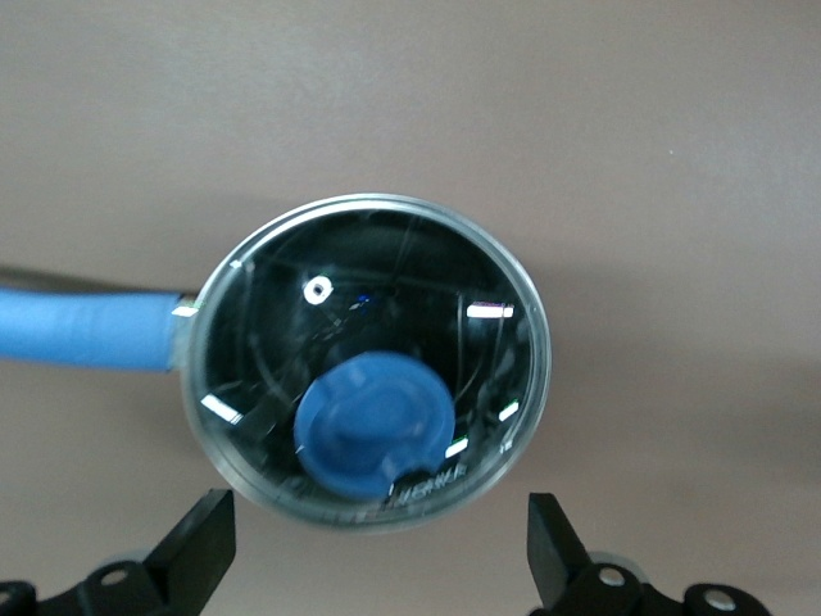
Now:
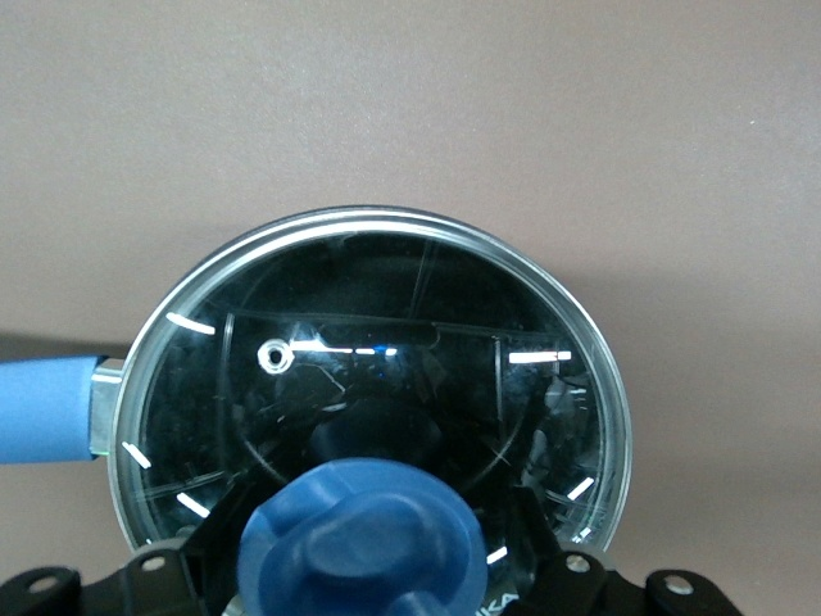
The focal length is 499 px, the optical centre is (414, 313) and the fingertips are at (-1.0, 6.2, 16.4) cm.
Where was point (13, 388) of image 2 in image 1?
[123, 314]
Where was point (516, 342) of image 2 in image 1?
[474, 298]
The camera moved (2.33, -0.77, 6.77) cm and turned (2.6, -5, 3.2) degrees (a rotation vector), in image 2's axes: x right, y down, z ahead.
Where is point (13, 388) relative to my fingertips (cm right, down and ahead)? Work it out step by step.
Same point in image 1: (123, 314)
Lens distortion: small
Corrected for the turn = (123, 314) rotated by (-2.6, 5, -3.2) degrees = (179, 350)
Disparity in x = 179 − 13 = 166 px
Pixels from centre = 179 − 414 = -235 px
Depth = (focal length × move right − pixels from centre × move ahead) / disparity = (499 × 2.33 − (-235) × 6.77) / 166 = (1162.67 − (-1590.95)) / 166 = 2753.62 / 166 = 16.6 cm
Right of the camera ≈ -13.5 cm
Down from the camera ≈ 2.5 cm
Offset = (right, down, depth) − fingertips = (-13.5, 2.5, 16.6) − (-1.0, 6.2, 16.4) = (-12.5, -3.7, 0.2) cm
Is that point where the fingertips would close? no
